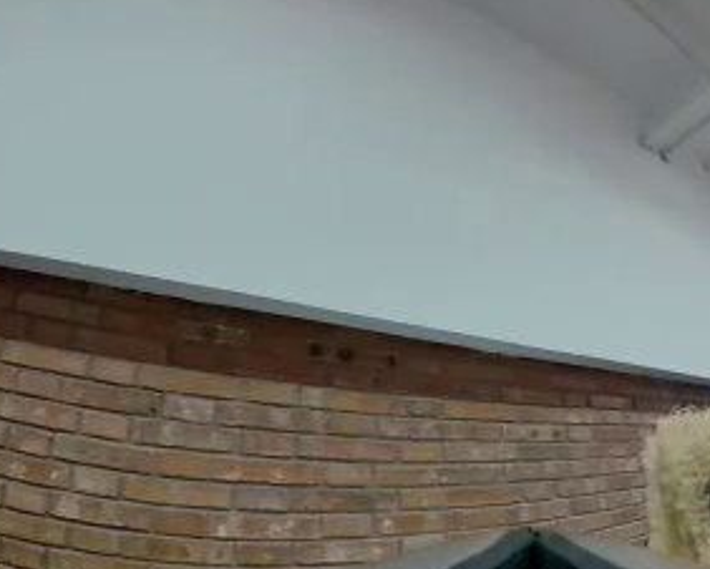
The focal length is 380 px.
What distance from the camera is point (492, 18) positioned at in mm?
1742

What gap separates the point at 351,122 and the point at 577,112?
3.931 ft

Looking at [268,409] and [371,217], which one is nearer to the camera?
[268,409]

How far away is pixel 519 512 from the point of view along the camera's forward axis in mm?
877

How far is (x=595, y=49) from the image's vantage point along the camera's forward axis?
5.546ft

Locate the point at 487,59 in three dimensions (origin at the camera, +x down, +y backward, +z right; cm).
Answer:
(-101.3, -153.6, 49.4)

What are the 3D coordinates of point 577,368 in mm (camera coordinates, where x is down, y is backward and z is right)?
(285, -1128, 745)

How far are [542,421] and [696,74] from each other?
7.491 ft

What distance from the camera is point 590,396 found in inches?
42.86

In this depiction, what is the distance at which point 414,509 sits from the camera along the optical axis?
84.9cm

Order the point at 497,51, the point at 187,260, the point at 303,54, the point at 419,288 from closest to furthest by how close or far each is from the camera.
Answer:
the point at 187,260, the point at 419,288, the point at 303,54, the point at 497,51

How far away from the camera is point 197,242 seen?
35.37 inches

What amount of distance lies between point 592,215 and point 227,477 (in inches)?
57.78

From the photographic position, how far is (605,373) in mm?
1146

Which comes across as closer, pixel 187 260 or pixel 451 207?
pixel 187 260

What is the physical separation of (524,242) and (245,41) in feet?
3.564

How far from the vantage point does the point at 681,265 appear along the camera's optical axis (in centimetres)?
134.8

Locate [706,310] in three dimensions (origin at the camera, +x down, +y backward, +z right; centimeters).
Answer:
(7.2, -127.0, 160.9)

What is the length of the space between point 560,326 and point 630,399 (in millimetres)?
521

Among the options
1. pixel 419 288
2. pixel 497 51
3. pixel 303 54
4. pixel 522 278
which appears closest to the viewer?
pixel 419 288

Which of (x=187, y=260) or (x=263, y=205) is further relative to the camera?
(x=263, y=205)

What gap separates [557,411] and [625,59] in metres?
2.022

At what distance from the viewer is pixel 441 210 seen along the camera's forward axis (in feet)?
3.604
